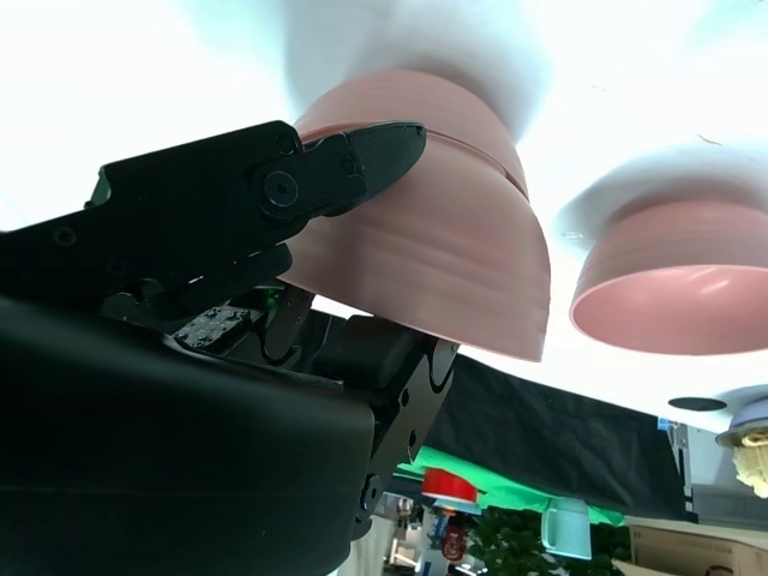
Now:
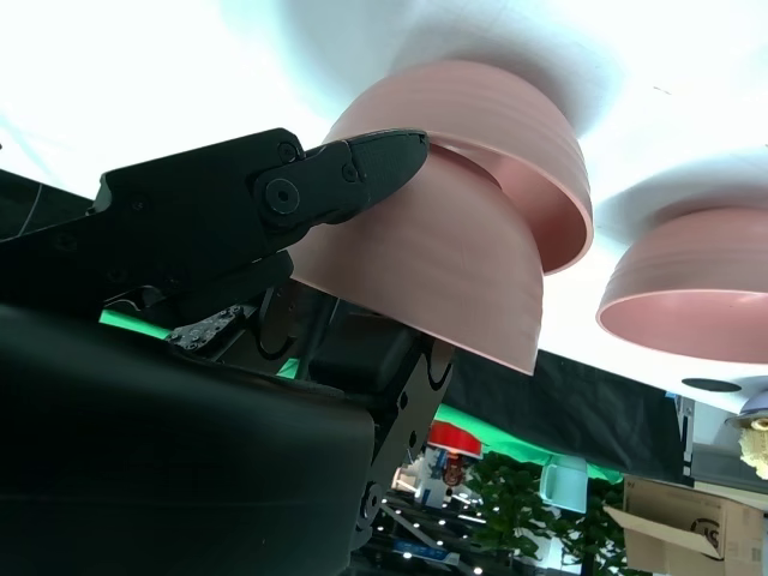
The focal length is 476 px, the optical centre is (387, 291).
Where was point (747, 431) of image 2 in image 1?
[738, 449]
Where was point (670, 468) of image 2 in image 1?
[671, 503]
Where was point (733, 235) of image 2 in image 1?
[685, 220]
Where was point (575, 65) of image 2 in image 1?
[520, 68]
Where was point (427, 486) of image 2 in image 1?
[427, 559]
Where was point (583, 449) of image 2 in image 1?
[581, 489]
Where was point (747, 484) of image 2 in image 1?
[754, 524]
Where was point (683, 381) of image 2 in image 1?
[669, 402]
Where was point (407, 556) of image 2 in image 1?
out of view
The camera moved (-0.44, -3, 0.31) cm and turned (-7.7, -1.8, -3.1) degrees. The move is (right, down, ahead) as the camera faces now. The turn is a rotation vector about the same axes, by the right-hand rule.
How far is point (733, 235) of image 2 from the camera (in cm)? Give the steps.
Match in image 1: (685, 220)
Lens distortion: small
Corrected for the turn = (685, 220) rotated by (7.7, 1.8, 3.1) degrees = (720, 168)
Disparity in y = 168 - 235 = -67 px
Pixels from centre = 168 - 291 = -123 px
Depth = (focal length * move down - pixels from centre * move ahead) / disparity = (476 * (-3) - (-123) * 0.31) / (-67) = (-1428 - (-38.13)) / (-67) = -1389.87 / (-67) = 20.7 cm
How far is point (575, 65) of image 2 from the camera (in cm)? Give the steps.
Match in image 1: (520, 68)
Lens distortion: small
Corrected for the turn = (520, 68) rotated by (7.7, 1.8, 3.1) degrees = (562, -10)
Disparity in y = -10 - 65 = -75 px
Pixels from centre = -10 - 291 = -301 px
Depth = (focal length * move down - pixels from centre * move ahead) / disparity = (476 * (-3) - (-301) * 0.31) / (-75) = (-1428 - (-93.31)) / (-75) = -1334.69 / (-75) = 17.8 cm
